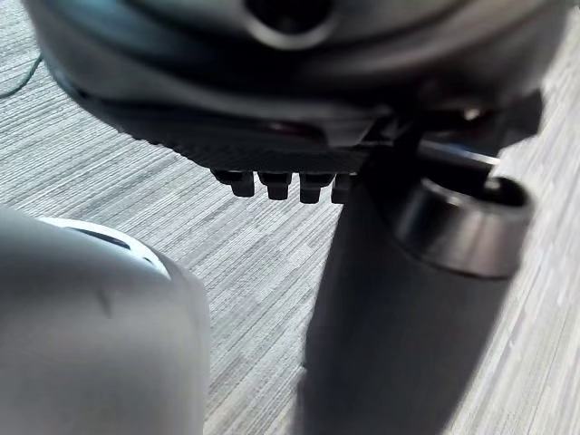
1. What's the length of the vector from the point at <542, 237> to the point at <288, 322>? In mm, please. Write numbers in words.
one thousand two hundred one millimetres
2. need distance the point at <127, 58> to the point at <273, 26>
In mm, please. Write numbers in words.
nineteen millimetres
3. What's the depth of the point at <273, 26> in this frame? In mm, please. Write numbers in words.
thirty-five millimetres
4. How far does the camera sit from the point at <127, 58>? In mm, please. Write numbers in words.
thirty-five millimetres
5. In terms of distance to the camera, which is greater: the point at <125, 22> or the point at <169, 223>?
the point at <169, 223>
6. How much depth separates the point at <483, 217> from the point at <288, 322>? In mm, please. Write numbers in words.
five hundred fifty-seven millimetres
